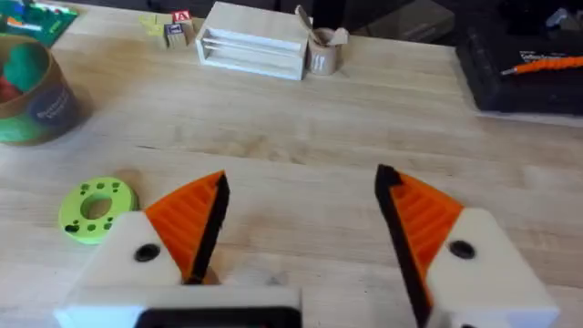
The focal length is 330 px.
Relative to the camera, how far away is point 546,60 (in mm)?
554

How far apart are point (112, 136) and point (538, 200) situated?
2.156 feet

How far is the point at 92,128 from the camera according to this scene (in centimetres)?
52.3

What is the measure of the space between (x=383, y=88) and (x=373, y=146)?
0.134m

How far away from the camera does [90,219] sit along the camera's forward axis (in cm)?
44.1

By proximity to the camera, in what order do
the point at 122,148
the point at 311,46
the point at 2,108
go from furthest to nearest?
the point at 311,46 → the point at 122,148 → the point at 2,108

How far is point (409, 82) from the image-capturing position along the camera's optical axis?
62.2 cm

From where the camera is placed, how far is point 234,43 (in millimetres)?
591

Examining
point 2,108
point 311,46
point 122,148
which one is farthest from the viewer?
point 311,46

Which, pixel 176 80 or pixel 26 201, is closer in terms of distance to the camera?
pixel 26 201

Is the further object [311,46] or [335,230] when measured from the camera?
[311,46]

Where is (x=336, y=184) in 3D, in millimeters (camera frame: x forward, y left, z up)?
(495, -61, -37)

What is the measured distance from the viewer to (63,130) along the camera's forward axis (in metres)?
0.506

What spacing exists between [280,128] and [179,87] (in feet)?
0.635

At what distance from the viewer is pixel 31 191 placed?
1.504 ft

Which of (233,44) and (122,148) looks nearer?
(122,148)

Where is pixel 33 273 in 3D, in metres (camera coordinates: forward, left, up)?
(0.401, 0.316, -0.138)

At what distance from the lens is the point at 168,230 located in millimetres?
165

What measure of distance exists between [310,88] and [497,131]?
331 mm

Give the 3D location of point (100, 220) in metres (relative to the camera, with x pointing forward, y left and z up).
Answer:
(0.423, 0.247, -0.078)

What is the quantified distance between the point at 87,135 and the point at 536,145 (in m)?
0.727

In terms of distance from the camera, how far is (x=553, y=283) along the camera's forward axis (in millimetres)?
435

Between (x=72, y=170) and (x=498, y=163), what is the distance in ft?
2.130
